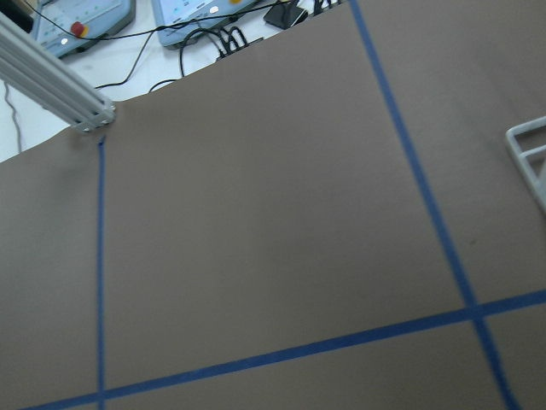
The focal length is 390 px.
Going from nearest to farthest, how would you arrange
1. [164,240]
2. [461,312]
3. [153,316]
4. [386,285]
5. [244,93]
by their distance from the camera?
1. [461,312]
2. [386,285]
3. [153,316]
4. [164,240]
5. [244,93]

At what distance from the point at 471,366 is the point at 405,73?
297mm

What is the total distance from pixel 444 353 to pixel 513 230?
11.9cm

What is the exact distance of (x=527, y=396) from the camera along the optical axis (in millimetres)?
291

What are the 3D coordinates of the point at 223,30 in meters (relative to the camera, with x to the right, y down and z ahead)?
(-0.078, -0.268, 0.610)

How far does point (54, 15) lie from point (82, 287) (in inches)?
30.73

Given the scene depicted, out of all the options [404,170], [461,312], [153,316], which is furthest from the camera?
[153,316]

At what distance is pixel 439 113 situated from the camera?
0.401 metres

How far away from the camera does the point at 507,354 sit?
1.002 feet

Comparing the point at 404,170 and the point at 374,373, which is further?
the point at 404,170

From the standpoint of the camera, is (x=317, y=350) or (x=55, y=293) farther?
(x=55, y=293)

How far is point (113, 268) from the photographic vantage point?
0.491m

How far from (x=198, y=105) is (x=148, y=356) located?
1.054 ft

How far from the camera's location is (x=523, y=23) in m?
0.401

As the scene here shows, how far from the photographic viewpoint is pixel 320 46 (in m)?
0.493

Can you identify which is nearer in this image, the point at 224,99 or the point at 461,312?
the point at 461,312

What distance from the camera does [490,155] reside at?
14.41 inches

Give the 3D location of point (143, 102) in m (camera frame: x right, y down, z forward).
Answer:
(-0.193, -0.150, 0.583)

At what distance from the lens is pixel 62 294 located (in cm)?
50.8

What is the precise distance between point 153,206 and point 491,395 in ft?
1.328

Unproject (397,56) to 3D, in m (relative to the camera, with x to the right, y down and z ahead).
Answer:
(0.139, -0.165, 0.444)

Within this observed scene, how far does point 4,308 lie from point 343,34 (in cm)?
58.0

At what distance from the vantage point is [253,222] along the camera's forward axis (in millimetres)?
438
